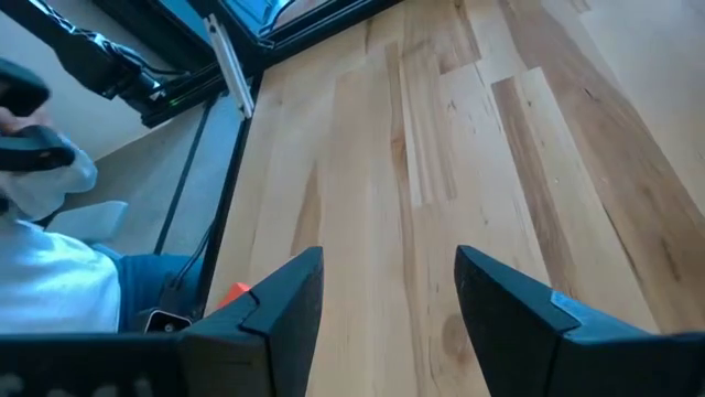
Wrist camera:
point (x=577, y=249) depth from viewpoint (inches)	9.0
point (x=545, y=49)/point (x=190, y=23) farther from lens	point (x=190, y=23)
range offset point (x=345, y=53) behind point (x=294, y=304) (inches)	16.4
